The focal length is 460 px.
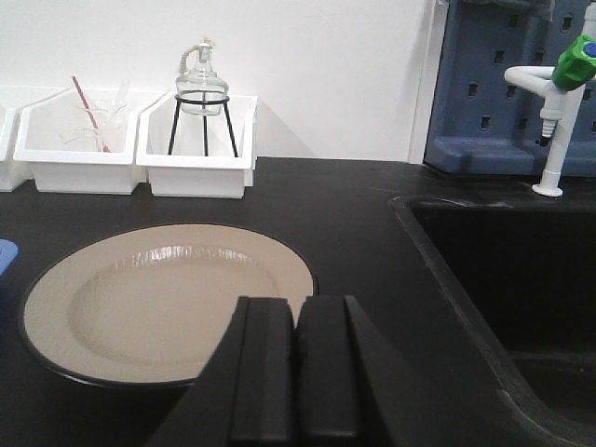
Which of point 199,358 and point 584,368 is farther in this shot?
point 584,368

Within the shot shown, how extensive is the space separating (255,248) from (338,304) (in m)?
0.34

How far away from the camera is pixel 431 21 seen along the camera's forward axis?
766 millimetres

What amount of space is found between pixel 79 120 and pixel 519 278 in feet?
2.42

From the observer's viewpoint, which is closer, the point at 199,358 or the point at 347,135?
the point at 199,358

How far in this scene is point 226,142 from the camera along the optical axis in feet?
2.58

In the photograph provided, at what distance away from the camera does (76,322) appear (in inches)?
13.67

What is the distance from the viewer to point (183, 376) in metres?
0.29

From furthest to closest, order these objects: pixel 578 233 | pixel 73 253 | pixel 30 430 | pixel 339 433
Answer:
pixel 578 233 → pixel 73 253 → pixel 30 430 → pixel 339 433

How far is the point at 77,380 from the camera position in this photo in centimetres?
27.6

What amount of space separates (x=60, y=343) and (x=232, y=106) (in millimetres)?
556

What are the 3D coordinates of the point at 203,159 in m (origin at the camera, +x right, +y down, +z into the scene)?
(-0.128, -0.068, 0.631)

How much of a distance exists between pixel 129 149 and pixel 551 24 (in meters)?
0.69

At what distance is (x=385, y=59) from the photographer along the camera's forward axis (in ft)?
2.62

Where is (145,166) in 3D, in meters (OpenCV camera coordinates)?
(-0.207, -0.059, 0.632)

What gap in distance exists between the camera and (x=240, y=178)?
0.66m

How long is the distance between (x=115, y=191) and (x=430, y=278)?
17.62 inches

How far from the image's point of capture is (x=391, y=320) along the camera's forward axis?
1.374ft

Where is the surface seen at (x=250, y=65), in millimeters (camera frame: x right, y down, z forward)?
(-82, -250, 800)

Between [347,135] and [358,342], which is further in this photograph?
[347,135]

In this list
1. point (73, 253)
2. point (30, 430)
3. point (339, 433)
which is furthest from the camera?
point (73, 253)

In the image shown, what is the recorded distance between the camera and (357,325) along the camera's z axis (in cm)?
10.1
